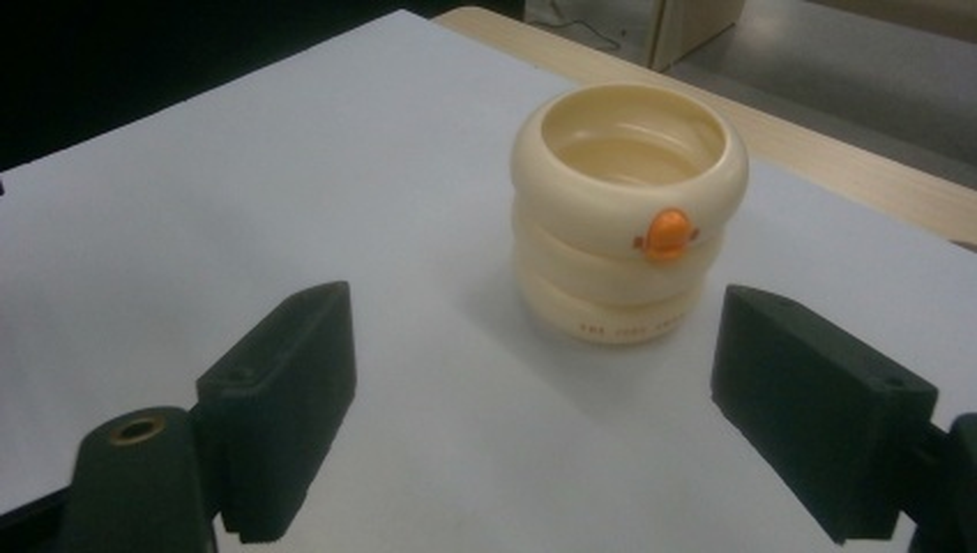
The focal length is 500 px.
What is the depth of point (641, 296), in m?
0.231
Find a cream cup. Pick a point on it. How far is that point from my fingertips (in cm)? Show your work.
Where the fingertips would meet: at (527, 305), depth ≈ 11.2 cm
Cream cup: at (627, 213), depth ≈ 19.4 cm
Ahead = object depth - fingertip depth = 19.4 - 11.2 = 8.2 cm
Right of the fingertips ≈ 4.5 cm
Down from the fingertips ≈ -3.1 cm
Total distance = √(ahead² + right² + down²) = √(8.2² + 4.5² + (-3.1)²) = 9.9 cm
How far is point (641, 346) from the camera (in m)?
0.266
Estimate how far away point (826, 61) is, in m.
1.874
